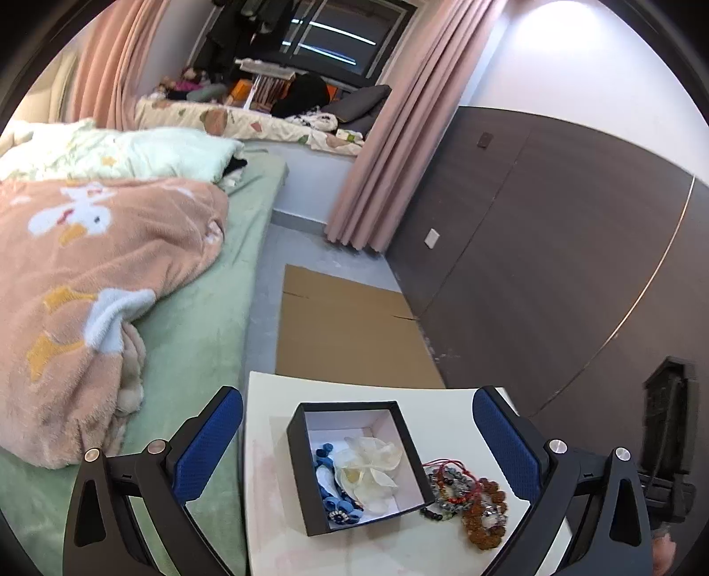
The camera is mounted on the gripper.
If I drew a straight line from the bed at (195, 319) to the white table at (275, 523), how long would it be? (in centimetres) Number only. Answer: 26.1
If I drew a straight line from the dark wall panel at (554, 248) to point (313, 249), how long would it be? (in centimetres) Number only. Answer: 126.6
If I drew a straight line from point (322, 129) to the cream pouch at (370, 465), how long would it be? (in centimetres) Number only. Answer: 171.9
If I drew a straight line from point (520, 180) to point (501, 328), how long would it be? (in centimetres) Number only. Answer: 59.5
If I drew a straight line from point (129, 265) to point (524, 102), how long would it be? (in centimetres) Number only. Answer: 157.5
